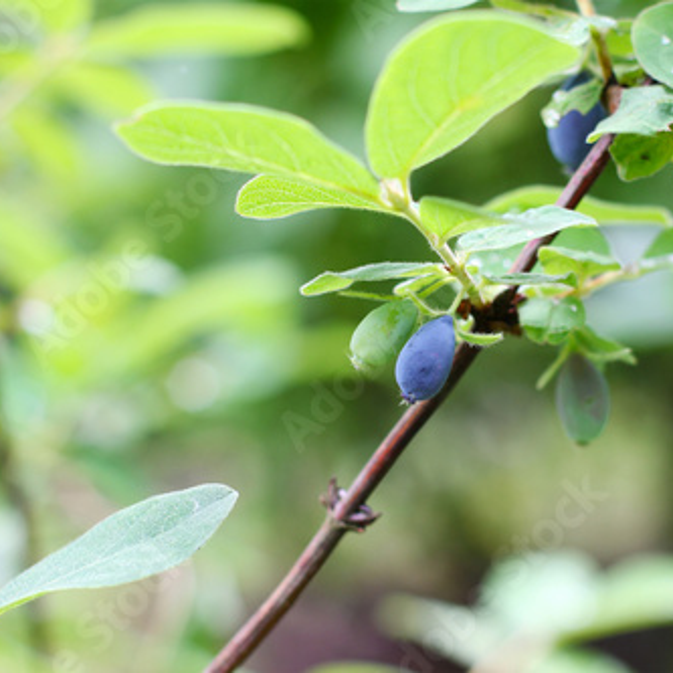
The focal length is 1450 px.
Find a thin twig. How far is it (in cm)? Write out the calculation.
Location: (389, 453)
Endpoints: (227, 671), (615, 85)
Size in the image = sqrt((615 - 227)^2 + (671 - 85)^2) = 703 px
True size ≈ 11.6 cm
Distance from the camera = focal length * true size / size in the image = 1450 * 11.6 / 703 = 23.9 cm
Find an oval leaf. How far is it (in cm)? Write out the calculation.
Location: (453, 85)
Endpoints: (366, 144), (540, 29)
Size in the image = sqrt((540 - 366)^2 + (144 - 29)^2) = 209 px
True size ≈ 3.0 cm
Distance from the camera = focal length * true size / size in the image = 1450 * 3.0 / 209 = 20.8 cm
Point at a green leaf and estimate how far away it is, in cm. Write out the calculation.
Location: (255, 152)
Endpoints: (120, 124), (376, 186)
Size in the image = sqrt((376 - 120)^2 + (186 - 124)^2) = 263 px
True size ≈ 4.0 cm
Distance from the camera = focal length * true size / size in the image = 1450 * 4.0 / 263 = 22.1 cm
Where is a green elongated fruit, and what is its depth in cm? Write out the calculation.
Location: (583, 399)
Endpoints: (577, 354), (587, 443)
Size in the image = sqrt((587 - 577)^2 + (443 - 354)^2) = 90 px
True size ≈ 1.6 cm
Distance from the camera = focal length * true size / size in the image = 1450 * 1.6 / 90 = 25.8 cm
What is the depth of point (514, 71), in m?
0.205
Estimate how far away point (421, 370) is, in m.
0.228
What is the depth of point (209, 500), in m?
0.214
